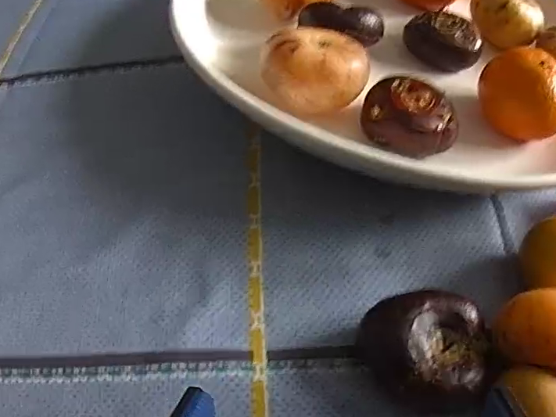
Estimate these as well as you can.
Is the small orange at column 525, row 90 the wrong answer to 'which is more to the left in this image, the small orange at column 525, row 90 or the small dark fruit at column 421, row 344?'
yes

If the picture were reflected across its vertical centre line, is the small dark fruit at column 421, row 344 then to the left or right of the small orange at column 525, row 90?
right

